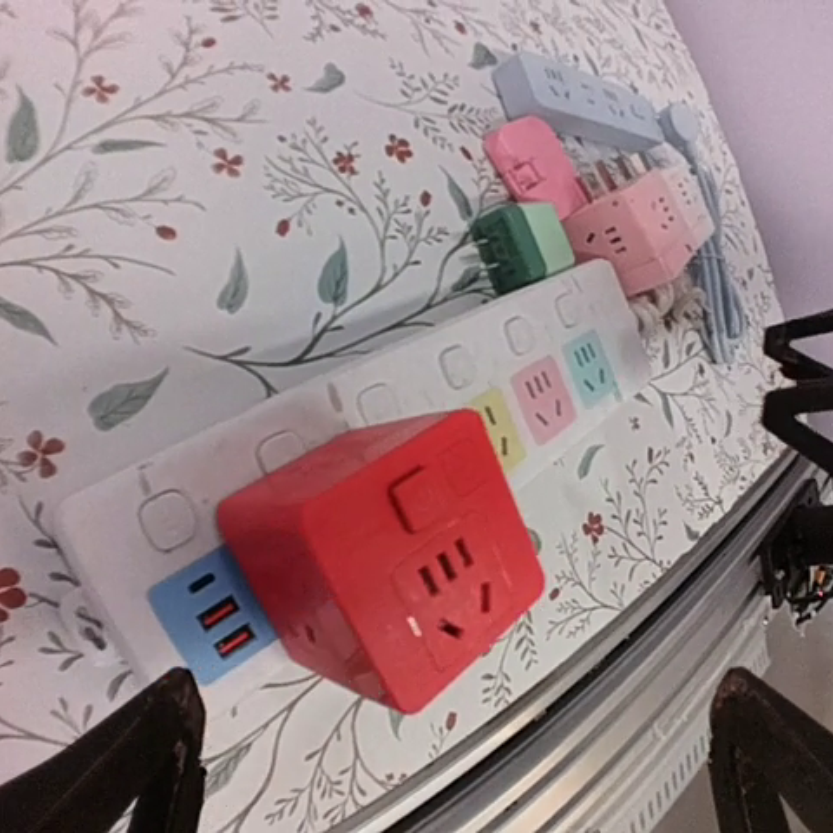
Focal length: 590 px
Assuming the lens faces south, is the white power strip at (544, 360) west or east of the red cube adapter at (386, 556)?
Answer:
West.
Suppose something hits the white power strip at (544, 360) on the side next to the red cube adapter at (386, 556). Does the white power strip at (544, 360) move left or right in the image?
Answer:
Right.
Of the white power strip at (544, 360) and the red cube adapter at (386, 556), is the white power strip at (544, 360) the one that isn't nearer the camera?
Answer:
Yes.
